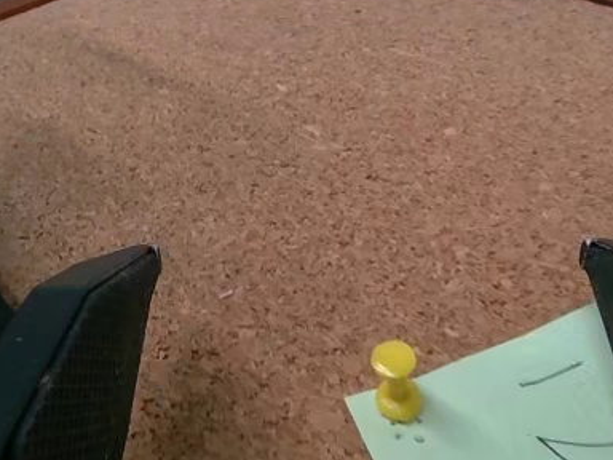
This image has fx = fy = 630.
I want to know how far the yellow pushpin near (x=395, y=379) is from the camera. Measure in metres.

approx. 0.094 metres

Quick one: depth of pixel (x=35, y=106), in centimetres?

approx. 18.6 centimetres

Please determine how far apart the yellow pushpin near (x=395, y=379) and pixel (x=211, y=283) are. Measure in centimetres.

approx. 4.8 centimetres

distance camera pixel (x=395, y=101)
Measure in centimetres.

approx. 17.2 centimetres

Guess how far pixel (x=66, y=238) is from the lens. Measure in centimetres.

approx. 14.1 centimetres

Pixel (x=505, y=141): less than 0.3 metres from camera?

yes

